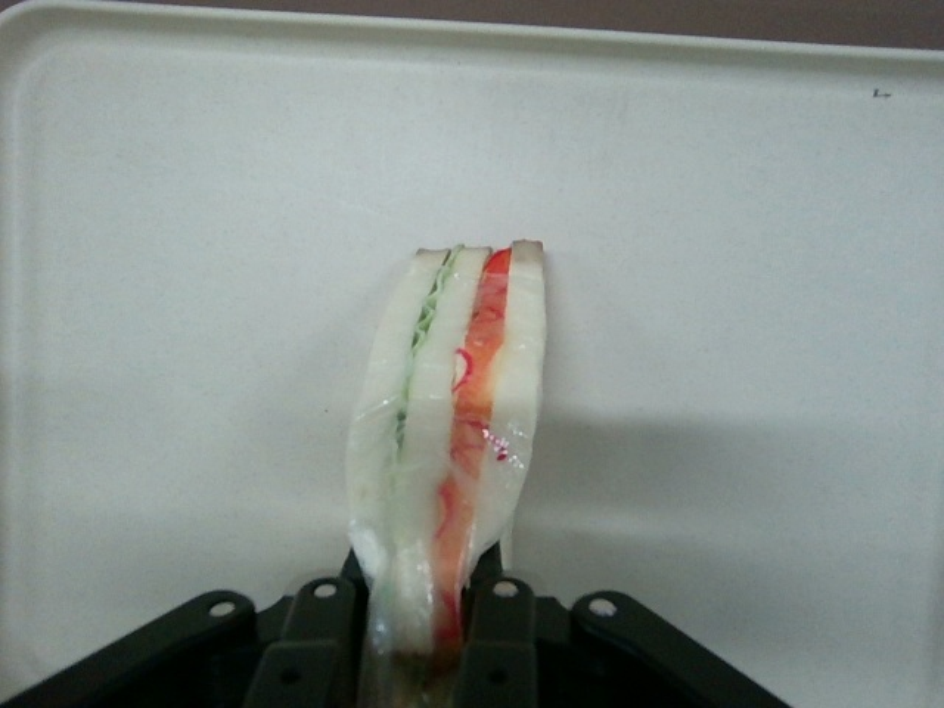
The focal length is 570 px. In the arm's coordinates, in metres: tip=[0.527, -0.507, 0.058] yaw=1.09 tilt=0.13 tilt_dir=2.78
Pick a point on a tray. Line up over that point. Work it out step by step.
Tray: pixel (165, 384)
Going straight down, the gripper lands at: (433, 544)
Offset right in the image: about -0.105 m
Offset up in the image: about 0.043 m
Image right, in the arm's axes = (cos(yaw), sin(yaw)) = (cos(1.09), sin(1.09)) = (0.462, 0.887)
Image up, in the arm's axes = (-sin(yaw), cos(yaw)) = (-0.887, 0.462)
Move = offset right * image right + offset up * image up = -0.105 * (0.462, 0.887) + 0.043 * (-0.887, 0.462) = (-0.087, -0.073) m
New position = tip + move = (0.527, -0.507) + (-0.087, -0.073) = (0.440, -0.580) m
Distance to move = sqrt((-0.087)^2 + (-0.073)^2) = 0.114 m
Lined up to begin with (within 0.02 m)? 0.114 >= 0.02, so no
